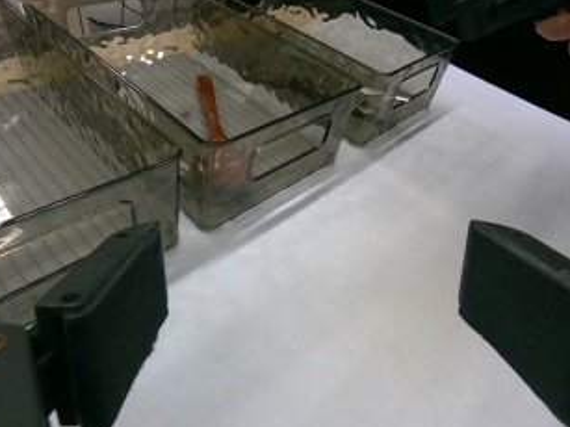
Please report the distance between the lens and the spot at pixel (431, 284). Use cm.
Estimated at 28.6 centimeters.
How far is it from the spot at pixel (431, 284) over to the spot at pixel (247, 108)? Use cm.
Around 24.1 centimeters, point to point.
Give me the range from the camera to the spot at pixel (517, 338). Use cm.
Looks like 8.1 centimeters.
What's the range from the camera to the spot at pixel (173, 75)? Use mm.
About 424 millimeters from the camera.
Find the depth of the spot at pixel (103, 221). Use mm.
I'd estimate 271 millimeters.
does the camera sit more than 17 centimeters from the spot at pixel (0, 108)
yes
